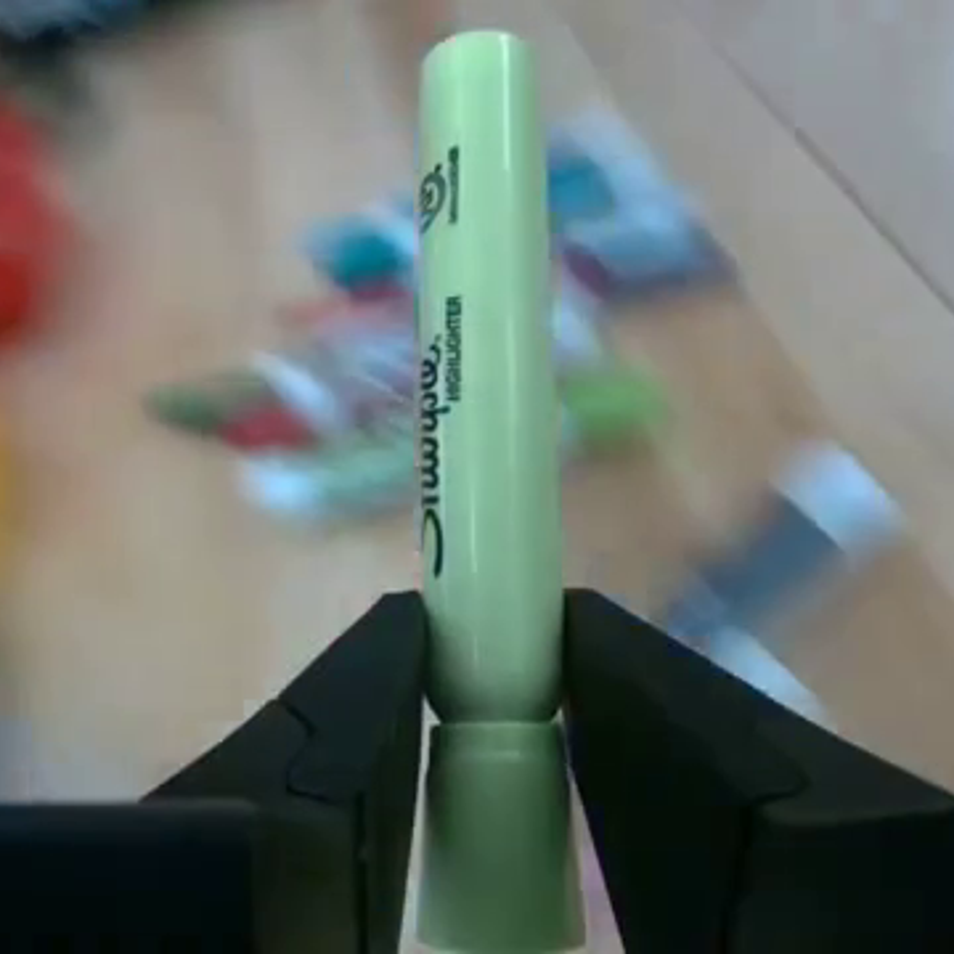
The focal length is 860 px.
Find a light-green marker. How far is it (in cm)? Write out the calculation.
Position in the image: (491, 398)
Edges: (422, 492), (560, 492)
Apparent span = 560 − 422 = 138 px
Physical span ≈ 1.7 cm
Distance from the camera = focal length × physical span / apparent span = 860 × 1.7 / 138 = 10.6 cm
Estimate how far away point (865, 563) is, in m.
0.205
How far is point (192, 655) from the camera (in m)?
0.251
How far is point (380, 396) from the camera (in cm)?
27.2
